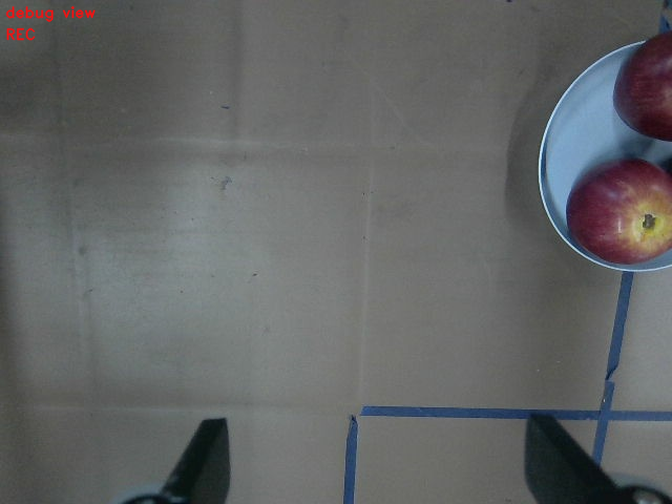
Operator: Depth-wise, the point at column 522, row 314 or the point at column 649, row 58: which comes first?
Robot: The point at column 649, row 58, by the look of it.
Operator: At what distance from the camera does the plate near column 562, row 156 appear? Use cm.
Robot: Depth: 40.2 cm.
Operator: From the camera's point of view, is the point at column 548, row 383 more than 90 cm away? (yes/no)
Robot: no
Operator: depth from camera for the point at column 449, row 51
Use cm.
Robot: The depth is 38.7 cm.
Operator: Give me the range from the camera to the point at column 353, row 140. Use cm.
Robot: The point at column 353, row 140 sits about 40.1 cm away.
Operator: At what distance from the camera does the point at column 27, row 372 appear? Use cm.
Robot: I'd say 43.8 cm.
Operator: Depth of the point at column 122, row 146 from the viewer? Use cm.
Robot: It's roughly 39.8 cm from the lens.
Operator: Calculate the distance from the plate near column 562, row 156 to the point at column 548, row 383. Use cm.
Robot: Around 20.8 cm, point to point.
